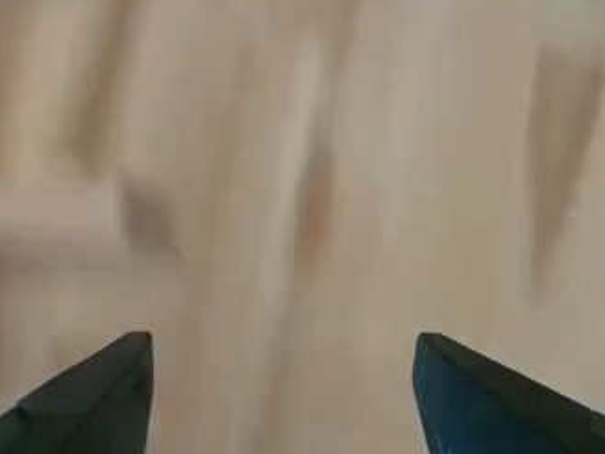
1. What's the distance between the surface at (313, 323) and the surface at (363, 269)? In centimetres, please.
3.2 centimetres
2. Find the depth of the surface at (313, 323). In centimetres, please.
25.7 centimetres
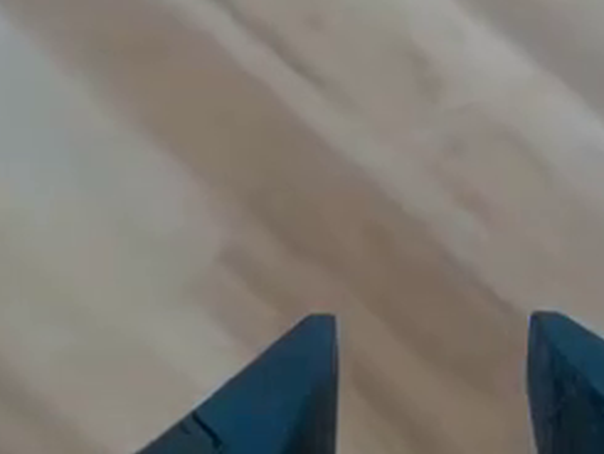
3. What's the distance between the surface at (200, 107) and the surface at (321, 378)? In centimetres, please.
17.0 centimetres
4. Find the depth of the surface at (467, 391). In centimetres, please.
23.4 centimetres
